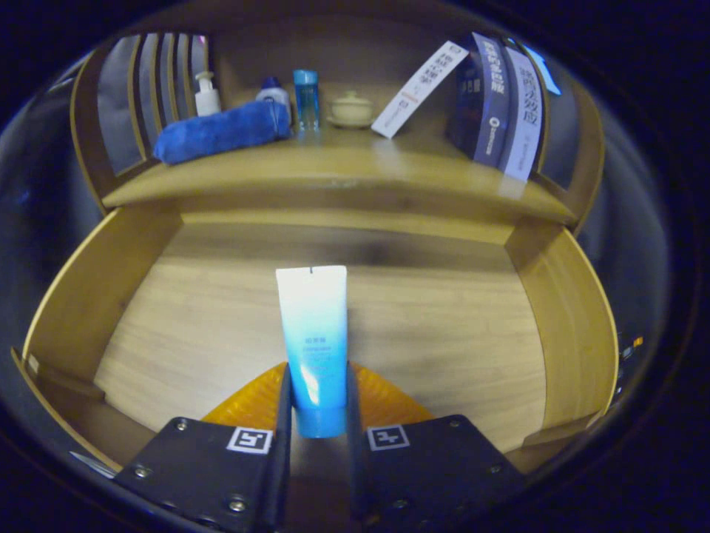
Give me the depth of the soft blue-and-white plastic squeeze tube located at (313,337).
=> 11.7 cm
From the camera's point of view, is the saucer located at (352,124) or the rolled dark-blue towel located at (221,130) farther away?
=> the saucer
What is the depth value of the point at (303,322)?
=> 11.7 cm
How far is the rolled dark-blue towel located at (221,130) from the point at (444,394)?
=> 37.6 cm
In this picture, how far from the camera is the point at (321,309)?
=> 11.8 cm
the depth at the wooden desk located at (344,174)?
=> 16.8 cm
How far away from the viewer does the point at (376,263) sit?
=> 27.4 cm
does the point at (421,273) sit closer to the lens than the point at (444,394) does
=> no
